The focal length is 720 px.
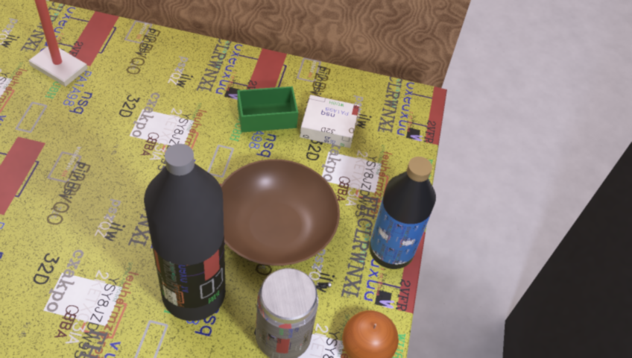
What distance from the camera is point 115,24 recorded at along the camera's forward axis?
129.1cm

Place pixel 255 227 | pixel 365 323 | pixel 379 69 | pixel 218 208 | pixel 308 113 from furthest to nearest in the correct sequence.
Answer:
pixel 379 69
pixel 308 113
pixel 255 227
pixel 365 323
pixel 218 208

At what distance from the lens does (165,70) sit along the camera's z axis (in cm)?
123.6

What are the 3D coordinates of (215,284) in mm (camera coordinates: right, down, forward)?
(-129, 135, 919)

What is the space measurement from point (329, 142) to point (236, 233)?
0.764 feet

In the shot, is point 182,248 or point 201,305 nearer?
point 182,248

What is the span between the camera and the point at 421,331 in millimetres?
1859

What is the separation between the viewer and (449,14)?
1.36 m

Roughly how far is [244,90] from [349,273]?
1.158 ft

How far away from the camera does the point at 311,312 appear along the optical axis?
86.7 centimetres

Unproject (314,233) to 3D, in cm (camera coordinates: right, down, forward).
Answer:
(-0.2, 8.1, 105.7)

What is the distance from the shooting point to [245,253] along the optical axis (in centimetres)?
101.2

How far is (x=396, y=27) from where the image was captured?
140.9 cm

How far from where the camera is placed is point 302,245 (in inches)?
41.24

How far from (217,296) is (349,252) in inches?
8.38

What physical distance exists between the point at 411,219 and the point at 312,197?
7.86 inches

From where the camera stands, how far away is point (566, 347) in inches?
54.42

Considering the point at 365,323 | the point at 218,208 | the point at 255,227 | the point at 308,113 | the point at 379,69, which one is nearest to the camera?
the point at 218,208

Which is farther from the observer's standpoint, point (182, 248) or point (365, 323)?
point (365, 323)

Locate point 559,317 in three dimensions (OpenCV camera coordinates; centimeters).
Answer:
(49.6, 28.2, 146.3)

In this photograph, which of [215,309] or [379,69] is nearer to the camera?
[215,309]

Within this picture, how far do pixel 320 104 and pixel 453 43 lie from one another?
0.37m

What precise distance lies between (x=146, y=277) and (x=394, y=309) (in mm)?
351
